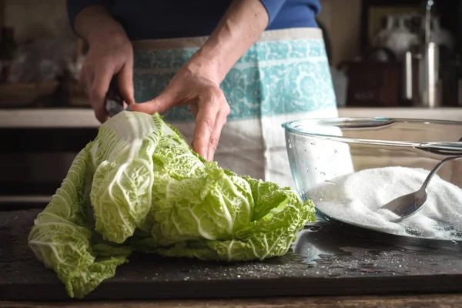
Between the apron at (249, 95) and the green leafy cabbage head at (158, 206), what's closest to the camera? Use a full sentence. Comparing how far the apron at (249, 95) and the green leafy cabbage head at (158, 206) are from the camera, the nearer is the green leafy cabbage head.
